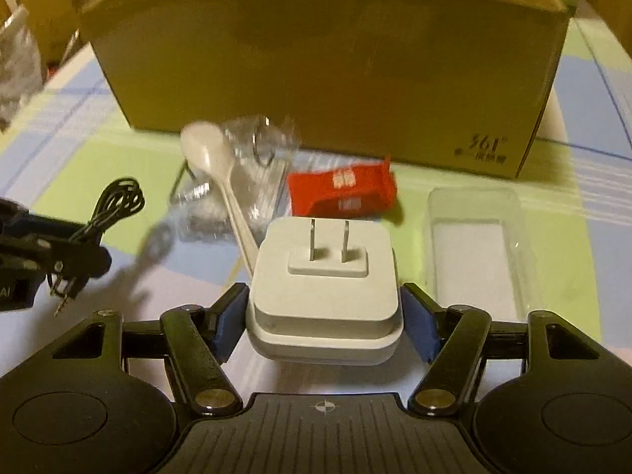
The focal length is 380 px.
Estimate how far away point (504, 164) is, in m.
0.238
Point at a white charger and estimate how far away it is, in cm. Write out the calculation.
Position in the image: (324, 291)
Opposite edges: (251, 287), (398, 294)
Apparent span = √((398 - 251)² + (294 - 287)²) = 147 px
True span ≈ 5.0 cm
Distance = focal length · true span / apparent span = 380 · 5.0 / 147 = 12.9 cm
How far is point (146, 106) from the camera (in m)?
0.287
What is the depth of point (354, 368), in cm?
17.6
